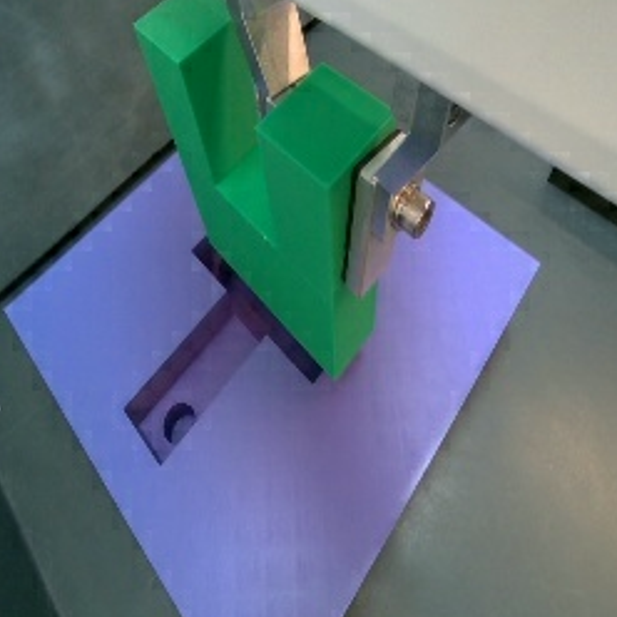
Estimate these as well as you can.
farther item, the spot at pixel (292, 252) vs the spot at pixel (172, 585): The spot at pixel (172, 585).
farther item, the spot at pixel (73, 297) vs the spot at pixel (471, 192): The spot at pixel (471, 192).
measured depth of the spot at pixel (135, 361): 216 millimetres.
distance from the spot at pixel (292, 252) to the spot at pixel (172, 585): 123 millimetres.
